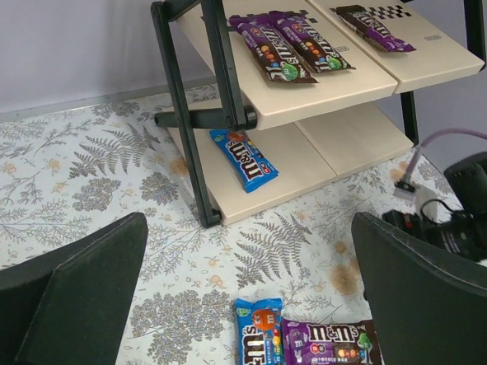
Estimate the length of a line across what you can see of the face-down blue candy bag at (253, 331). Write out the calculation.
Actual size ≈ 5.4 cm
Edge pixels: (237, 332), (280, 331)
Apparent size = sqrt((280 - 237)^2 + (332 - 331)^2) = 43 px
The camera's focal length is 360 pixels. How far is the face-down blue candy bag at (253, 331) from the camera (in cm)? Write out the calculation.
Distance from the camera = focal length * actual size / apparent size = 360 * 5.4 / 43 = 45.2 cm
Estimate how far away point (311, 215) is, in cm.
59.9
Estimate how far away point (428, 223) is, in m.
0.473
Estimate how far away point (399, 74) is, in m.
0.494
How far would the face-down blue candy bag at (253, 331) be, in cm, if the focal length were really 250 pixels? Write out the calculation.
Distance from the camera = focal length * actual size / apparent size = 250 * 5.4 / 43 = 31.4 cm
